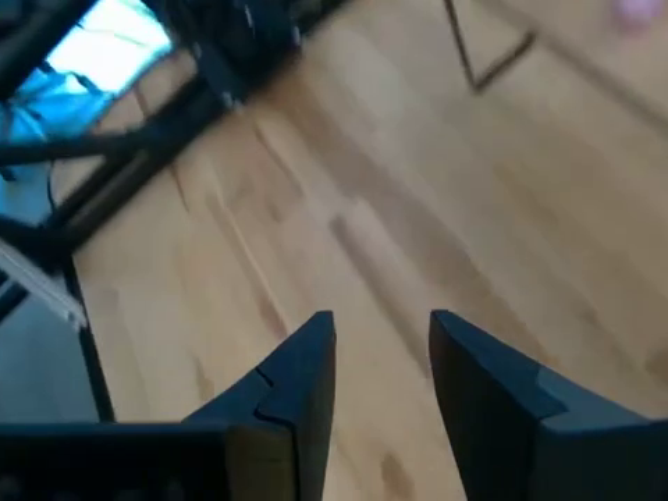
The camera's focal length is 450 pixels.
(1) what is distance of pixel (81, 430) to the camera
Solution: Approx. 3.6 cm.
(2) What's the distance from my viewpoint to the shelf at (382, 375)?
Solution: Approx. 37.8 cm.
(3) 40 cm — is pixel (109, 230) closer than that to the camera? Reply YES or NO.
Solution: NO.
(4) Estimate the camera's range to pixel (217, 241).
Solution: Approx. 50.1 cm.
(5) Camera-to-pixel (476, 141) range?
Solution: Approx. 40.1 cm.
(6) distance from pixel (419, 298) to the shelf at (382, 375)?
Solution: Approx. 7.2 cm.
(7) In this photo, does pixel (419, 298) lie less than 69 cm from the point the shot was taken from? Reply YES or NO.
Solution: YES.
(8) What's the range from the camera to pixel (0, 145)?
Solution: Approx. 46.7 cm.
